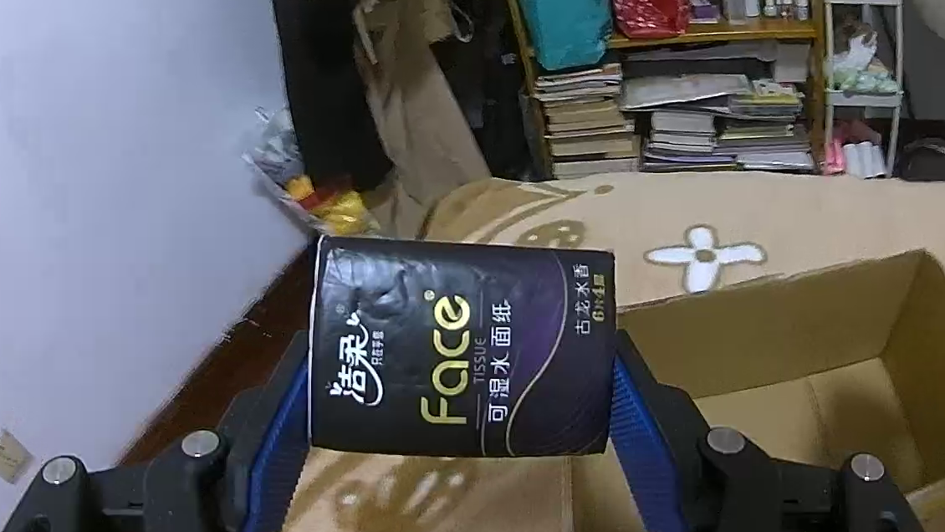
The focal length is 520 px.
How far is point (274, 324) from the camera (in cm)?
122.2
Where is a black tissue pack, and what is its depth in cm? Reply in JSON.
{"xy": [462, 353], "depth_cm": 9.6}
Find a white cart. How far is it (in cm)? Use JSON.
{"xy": [862, 72], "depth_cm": 84.8}
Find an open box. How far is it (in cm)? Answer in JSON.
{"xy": [847, 357], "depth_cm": 28.1}
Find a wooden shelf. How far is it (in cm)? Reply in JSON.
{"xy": [723, 33], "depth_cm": 96.2}
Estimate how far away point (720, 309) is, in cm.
26.6
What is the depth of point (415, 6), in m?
1.061
